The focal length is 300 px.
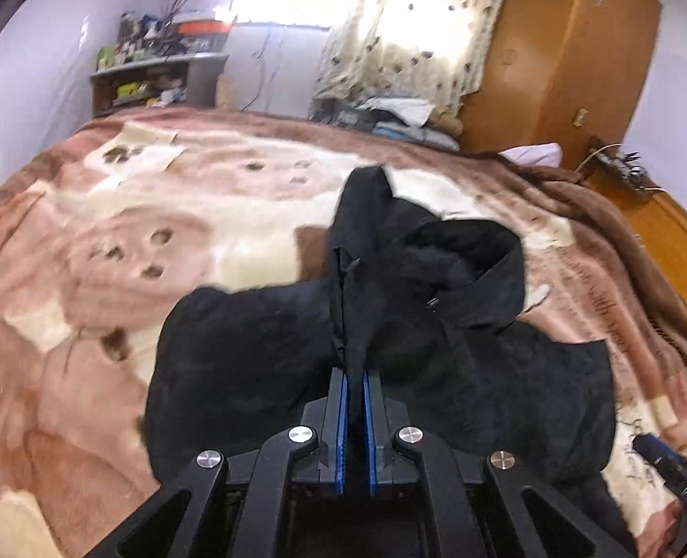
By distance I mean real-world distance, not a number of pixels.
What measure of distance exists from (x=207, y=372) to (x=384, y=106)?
1.574m

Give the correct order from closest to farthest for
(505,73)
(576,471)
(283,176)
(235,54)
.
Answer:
(576,471), (283,176), (505,73), (235,54)

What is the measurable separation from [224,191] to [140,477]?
46.7 centimetres

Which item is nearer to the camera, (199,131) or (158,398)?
(158,398)

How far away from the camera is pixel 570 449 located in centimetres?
17.6

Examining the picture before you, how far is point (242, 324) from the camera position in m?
0.212

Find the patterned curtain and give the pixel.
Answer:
[409,32]

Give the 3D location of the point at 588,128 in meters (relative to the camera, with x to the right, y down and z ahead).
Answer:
(1.031, -0.674, 0.832)

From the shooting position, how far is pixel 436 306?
318 mm

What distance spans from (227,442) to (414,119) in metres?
1.588

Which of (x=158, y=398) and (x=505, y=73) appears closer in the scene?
(x=158, y=398)

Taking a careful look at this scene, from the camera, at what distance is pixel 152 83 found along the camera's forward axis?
44.70 inches

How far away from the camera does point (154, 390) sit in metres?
0.181

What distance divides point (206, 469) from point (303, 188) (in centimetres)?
55.2

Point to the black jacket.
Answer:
(458, 347)

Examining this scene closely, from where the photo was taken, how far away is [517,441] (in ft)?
0.556

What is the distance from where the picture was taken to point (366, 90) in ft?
4.848

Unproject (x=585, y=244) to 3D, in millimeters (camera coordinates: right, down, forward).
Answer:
(611, -101, 572)

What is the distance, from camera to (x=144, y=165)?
515 millimetres
